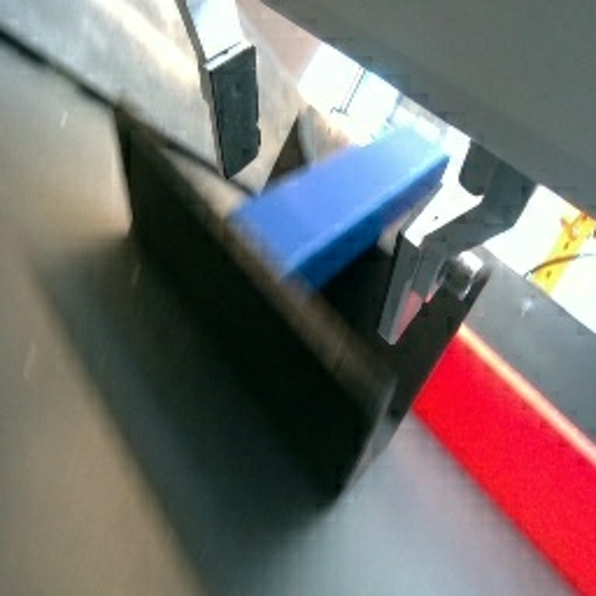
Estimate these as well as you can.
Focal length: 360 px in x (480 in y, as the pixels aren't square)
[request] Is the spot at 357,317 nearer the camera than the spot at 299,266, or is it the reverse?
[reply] The spot at 299,266 is closer to the camera.
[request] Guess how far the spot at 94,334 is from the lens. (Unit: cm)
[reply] That's 9.5 centimetres.
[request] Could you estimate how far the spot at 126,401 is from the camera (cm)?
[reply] About 8.6 centimetres from the camera.
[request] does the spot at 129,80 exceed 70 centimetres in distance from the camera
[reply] no
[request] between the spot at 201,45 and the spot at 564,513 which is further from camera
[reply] That would be the spot at 564,513.
